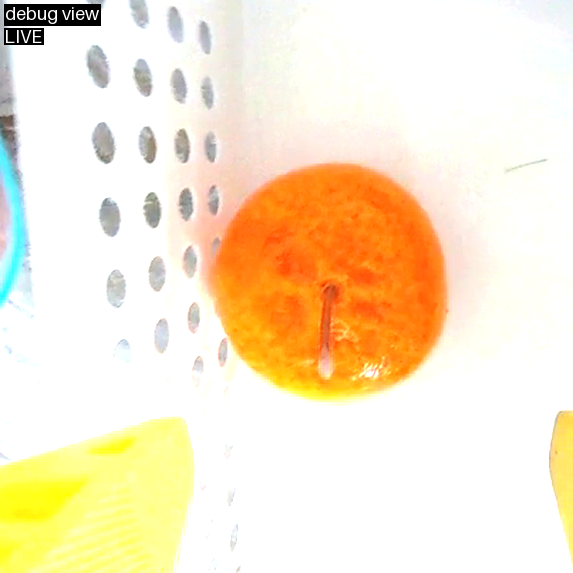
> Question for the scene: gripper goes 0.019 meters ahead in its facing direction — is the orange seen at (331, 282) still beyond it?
yes
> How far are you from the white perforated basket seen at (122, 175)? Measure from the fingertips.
about 0.072 meters
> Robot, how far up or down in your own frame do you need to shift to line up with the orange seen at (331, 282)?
up: 0.007 meters
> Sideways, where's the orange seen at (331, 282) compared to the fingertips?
left: 0.009 meters
